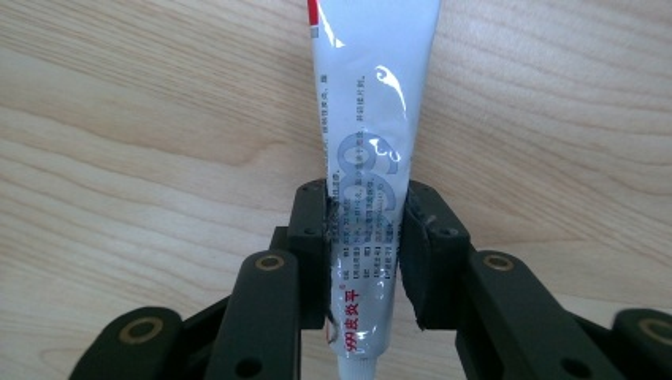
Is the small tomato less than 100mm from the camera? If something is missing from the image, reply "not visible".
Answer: not visible
At what distance from the camera does the spot at column 630, row 205 appear? Reply in plain English.
Answer: Maybe 112mm.
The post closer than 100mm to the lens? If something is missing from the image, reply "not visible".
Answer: not visible
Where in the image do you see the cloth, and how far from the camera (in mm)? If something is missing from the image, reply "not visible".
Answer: not visible
Looking from the camera, how much further away is the spot at column 641, row 32 than the spot at column 406, row 108? Reply in plain English.
Answer: The spot at column 641, row 32 sits 22mm further back.
Give an estimate of the distance between the spot at column 474, row 127 and the white tube located at column 373, row 149. Reply in plain English. If something is missing from the image, reply "not visible".
Answer: I'd say 48mm.
